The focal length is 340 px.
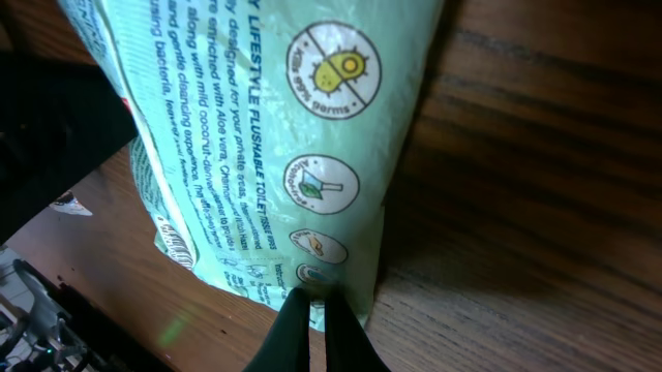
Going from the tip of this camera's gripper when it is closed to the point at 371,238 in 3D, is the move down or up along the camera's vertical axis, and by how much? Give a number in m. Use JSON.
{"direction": "up", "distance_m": 0.023}

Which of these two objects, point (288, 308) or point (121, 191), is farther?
point (121, 191)

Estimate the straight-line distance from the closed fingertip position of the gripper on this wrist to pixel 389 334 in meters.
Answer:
0.026

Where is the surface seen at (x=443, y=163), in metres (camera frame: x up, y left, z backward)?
(0.004, -0.023, -0.066)

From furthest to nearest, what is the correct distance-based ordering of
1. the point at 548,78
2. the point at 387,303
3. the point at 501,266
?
the point at 387,303 → the point at 501,266 → the point at 548,78

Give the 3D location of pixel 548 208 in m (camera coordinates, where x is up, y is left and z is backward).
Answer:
(-0.004, -0.040, -0.060)

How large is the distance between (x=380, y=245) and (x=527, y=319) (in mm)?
36

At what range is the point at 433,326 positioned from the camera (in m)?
0.093

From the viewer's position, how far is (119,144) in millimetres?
88

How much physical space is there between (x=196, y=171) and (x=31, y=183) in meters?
0.039

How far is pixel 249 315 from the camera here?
0.156 metres

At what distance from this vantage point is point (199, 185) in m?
0.071

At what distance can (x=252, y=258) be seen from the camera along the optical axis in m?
0.085

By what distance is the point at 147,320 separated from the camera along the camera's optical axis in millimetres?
268

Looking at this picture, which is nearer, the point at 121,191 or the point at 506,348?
the point at 506,348

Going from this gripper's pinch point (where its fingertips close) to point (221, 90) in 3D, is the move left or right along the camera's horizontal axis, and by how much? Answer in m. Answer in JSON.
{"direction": "left", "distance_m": 0.017}

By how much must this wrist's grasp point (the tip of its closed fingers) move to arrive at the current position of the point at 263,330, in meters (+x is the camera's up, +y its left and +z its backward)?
(-0.033, 0.030, -0.062)

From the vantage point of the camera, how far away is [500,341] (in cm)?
8.3

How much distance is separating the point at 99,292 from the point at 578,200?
1.225 feet

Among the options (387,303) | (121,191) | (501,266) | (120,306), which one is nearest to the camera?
(501,266)

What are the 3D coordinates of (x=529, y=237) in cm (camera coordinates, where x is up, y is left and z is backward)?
(-1.0, -3.9, -6.5)

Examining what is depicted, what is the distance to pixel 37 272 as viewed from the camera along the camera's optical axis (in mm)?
441

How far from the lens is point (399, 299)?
0.309ft

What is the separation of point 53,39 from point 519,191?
0.154m

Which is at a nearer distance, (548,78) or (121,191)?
(548,78)

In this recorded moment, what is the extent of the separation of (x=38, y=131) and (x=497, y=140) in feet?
0.305
